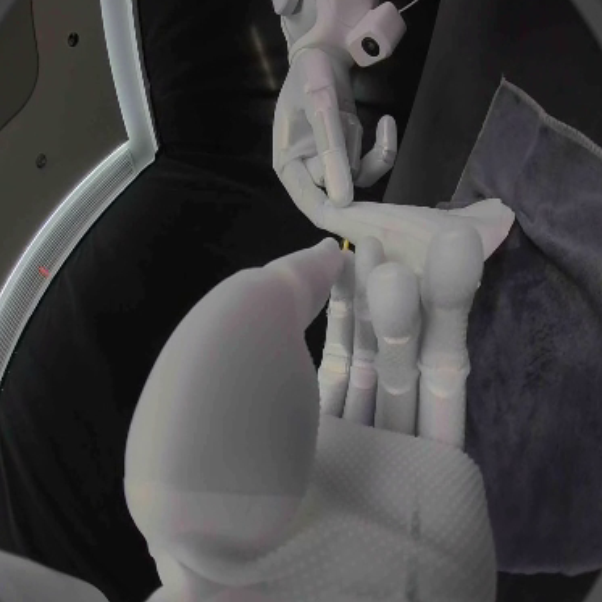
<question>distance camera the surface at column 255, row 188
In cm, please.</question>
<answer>Around 108.7 centimeters.</answer>
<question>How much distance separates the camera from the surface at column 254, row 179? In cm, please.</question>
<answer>Around 111.7 centimeters.</answer>
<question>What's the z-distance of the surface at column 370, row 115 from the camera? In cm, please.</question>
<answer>Around 77.9 centimeters.</answer>
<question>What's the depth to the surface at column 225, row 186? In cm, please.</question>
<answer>Around 109.8 centimeters.</answer>
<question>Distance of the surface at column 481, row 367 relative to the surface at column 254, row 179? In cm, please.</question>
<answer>Around 120.0 centimeters.</answer>
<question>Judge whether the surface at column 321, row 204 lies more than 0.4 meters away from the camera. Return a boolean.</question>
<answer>False</answer>
